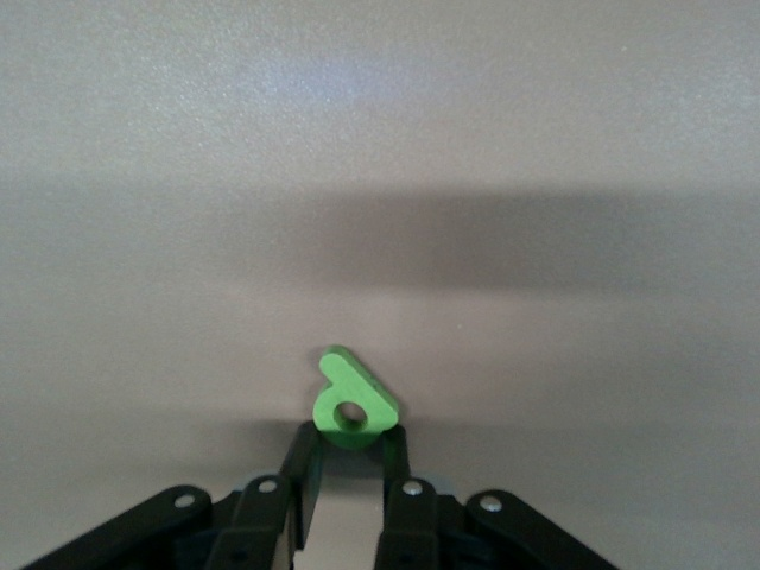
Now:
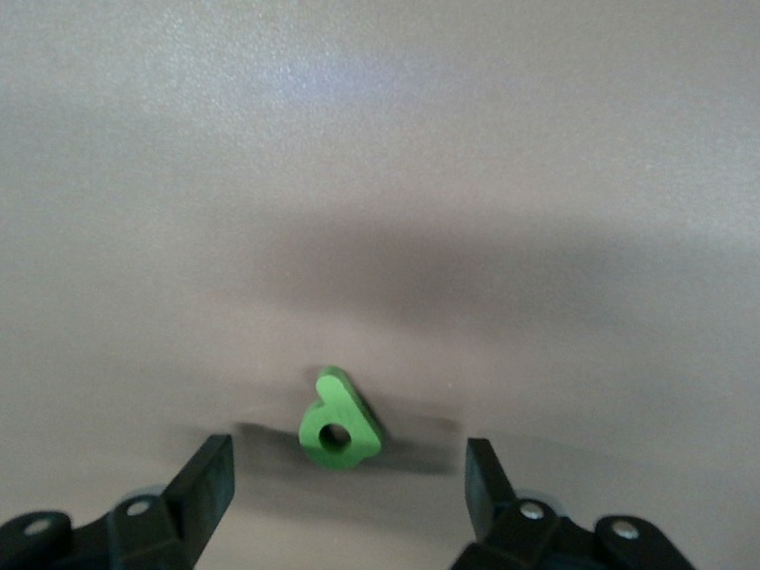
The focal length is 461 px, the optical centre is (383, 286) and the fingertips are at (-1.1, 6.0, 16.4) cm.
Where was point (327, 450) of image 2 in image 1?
[344, 429]
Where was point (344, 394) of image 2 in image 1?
[351, 371]
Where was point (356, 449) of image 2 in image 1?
[374, 423]
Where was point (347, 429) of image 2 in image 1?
[360, 404]
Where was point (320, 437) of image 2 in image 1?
[335, 417]
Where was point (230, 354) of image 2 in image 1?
[235, 345]
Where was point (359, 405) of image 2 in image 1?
[368, 380]
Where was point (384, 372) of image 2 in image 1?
[388, 342]
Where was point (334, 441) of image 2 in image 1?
[350, 418]
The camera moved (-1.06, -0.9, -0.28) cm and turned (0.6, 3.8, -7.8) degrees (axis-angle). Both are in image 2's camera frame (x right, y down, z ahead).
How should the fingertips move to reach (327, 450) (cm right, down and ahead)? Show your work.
In image 1: (344, 429)
Lens distortion: small
With the camera's turn undone = (344, 429) rotated by (-0.6, -3.8, 7.8) degrees = (293, 427)
Shift in x = 293 - 327 = -34 px
Pixels from centre = 293 - 383 = -90 px
Depth = (focal length * move right - pixels from centre * move ahead) / shift = (461 * (-1.06) - (-90) * (-0.28)) / (-34) = (-488.66 - 25.2) / (-34) = -513.86 / (-34) = 15.1 cm
Right of the camera = (x - centre x) * depth / focal length = (327 - 383) * 15.1 / 461 = -1.8 cm
Down from the camera = (y - centre y) * depth / focal length = (450 - 286) * 15.1 / 461 = 5.4 cm
From the fingertips = (right, down, depth) - fingertips = (-1.8, 5.4, 15.1) - (-1.1, 6.0, 16.4) = (-0.7, -0.6, -1.3) cm
Between the fingers? yes
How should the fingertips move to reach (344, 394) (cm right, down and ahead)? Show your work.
In image 1: (351, 371)
Lens distortion: small
With the camera's turn undone = (351, 371) rotated by (-0.6, -3.8, 7.8) degrees = (308, 369)
Shift in x = 308 - 344 = -36 px
Pixels from centre = 308 - 383 = -75 px
Depth = (focal length * move right - pixels from centre * move ahead) / shift = (461 * (-1.06) - (-75) * (-0.28)) / (-36) = (-488.66 - 21) / (-36) = -509.66 / (-36) = 14.2 cm
Right of the camera = (x - centre x) * depth / focal length = (344 - 383) * 14.2 / 461 = -1.2 cm
Down from the camera = (y - centre y) * depth / focal length = (394 - 286) * 14.2 / 461 = 3.3 cm
From the fingertips = (right, down, depth) - fingertips = (-1.2, 3.3, 14.2) - (-1.1, 6.0, 16.4) = (-0.1, -2.7, -2.2) cm
Between the fingers? no
